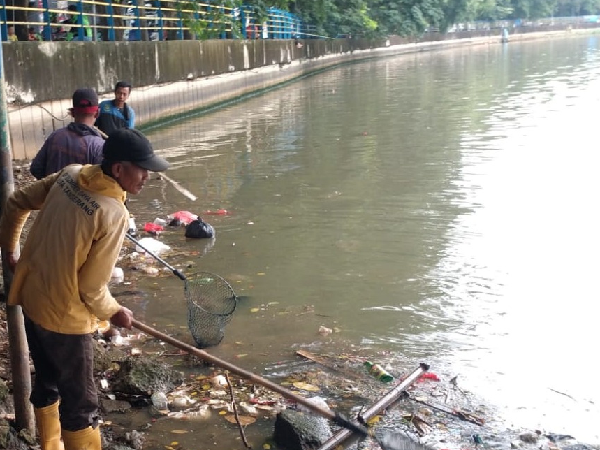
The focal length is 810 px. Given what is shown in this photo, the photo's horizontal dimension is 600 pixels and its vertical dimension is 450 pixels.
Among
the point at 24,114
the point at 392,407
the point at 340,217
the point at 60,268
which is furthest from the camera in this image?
the point at 24,114

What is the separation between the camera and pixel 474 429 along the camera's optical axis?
4.63m

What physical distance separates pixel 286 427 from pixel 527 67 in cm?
3727

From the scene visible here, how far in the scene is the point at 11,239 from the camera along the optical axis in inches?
145

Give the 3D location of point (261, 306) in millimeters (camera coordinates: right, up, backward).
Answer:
(-319, -675, -6694)

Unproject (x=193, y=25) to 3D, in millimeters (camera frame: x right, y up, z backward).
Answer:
(-2270, 4256, -17333)

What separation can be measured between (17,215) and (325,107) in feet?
67.3

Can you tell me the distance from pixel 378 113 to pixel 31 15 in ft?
29.3

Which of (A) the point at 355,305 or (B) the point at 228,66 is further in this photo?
(B) the point at 228,66

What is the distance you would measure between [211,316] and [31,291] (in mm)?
2267

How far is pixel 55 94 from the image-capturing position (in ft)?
48.1

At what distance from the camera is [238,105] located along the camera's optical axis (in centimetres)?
2568

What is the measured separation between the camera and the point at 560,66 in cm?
3846

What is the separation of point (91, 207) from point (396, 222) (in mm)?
6520

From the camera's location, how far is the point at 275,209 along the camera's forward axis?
10305mm

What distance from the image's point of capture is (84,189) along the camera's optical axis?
3.39m

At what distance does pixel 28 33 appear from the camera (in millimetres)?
15250

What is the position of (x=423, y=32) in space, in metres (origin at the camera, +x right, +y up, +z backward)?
(10.26, 16.01, -68.65)

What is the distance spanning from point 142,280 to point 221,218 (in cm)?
265

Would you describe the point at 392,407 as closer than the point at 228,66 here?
Yes

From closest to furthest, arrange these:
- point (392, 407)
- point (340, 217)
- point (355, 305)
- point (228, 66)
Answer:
point (392, 407) → point (355, 305) → point (340, 217) → point (228, 66)

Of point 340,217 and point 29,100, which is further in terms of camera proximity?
point 29,100

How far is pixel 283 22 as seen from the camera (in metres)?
40.0
